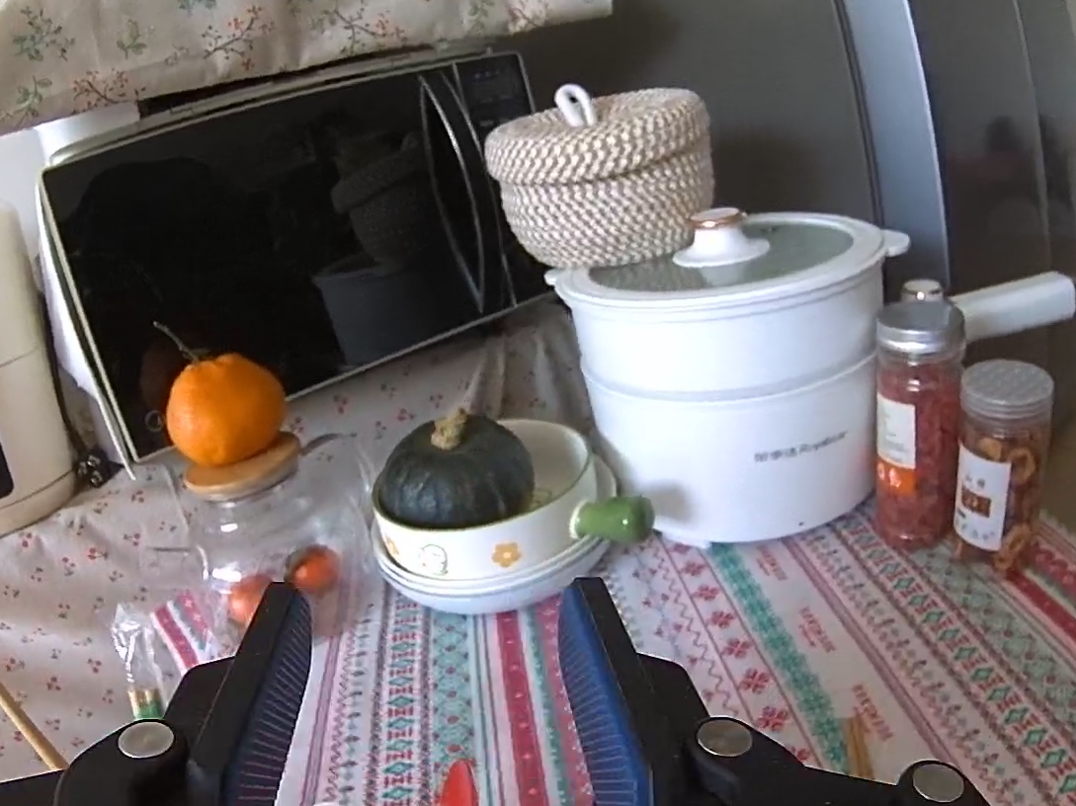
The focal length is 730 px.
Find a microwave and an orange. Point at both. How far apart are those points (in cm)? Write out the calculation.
Microwave: at (315, 223), depth: about 60.2 cm
Orange: at (227, 401), depth: about 46.1 cm
Gap in the image plane: about 15.4 cm
Depth gap = 60.2 - 46.1 = 14.1 cm
Straight-line distance = sqrt(gap in the image plane^2 + depth gap^2) = sqrt(15.4^2 + 14.1^2) = 20.9 cm
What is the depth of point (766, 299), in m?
0.376
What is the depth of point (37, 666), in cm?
56.6
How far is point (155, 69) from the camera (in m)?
0.478
